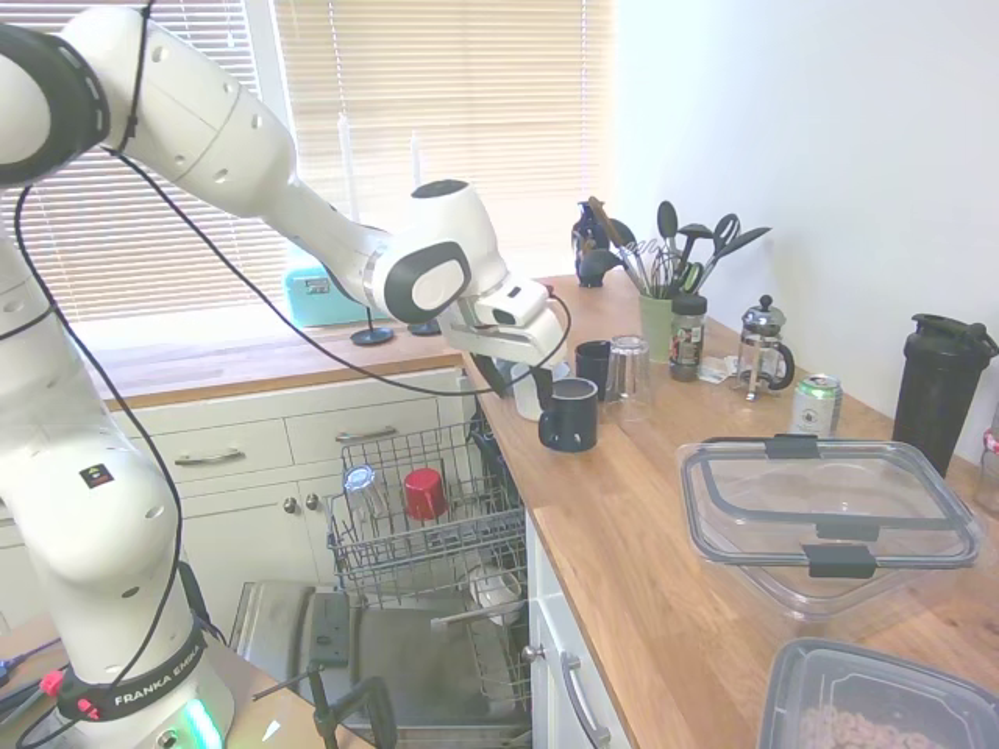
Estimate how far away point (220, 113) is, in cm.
53.2
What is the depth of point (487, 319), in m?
0.77
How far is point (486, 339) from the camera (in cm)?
83.7
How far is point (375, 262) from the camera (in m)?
0.69
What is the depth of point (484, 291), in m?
0.76
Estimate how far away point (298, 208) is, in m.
0.69
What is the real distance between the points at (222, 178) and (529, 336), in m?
0.38
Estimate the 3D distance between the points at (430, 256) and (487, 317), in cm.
12.3
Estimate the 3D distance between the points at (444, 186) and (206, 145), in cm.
25.9
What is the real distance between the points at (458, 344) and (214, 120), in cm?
43.9
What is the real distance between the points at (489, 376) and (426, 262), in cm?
27.6
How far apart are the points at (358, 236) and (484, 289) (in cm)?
16.7
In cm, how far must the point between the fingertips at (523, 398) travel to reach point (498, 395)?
4.1
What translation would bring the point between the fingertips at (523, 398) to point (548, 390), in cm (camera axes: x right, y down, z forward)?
3.4, -1.3, -4.2
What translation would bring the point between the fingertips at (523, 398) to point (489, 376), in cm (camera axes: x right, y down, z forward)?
-5.1, -3.3, -0.5
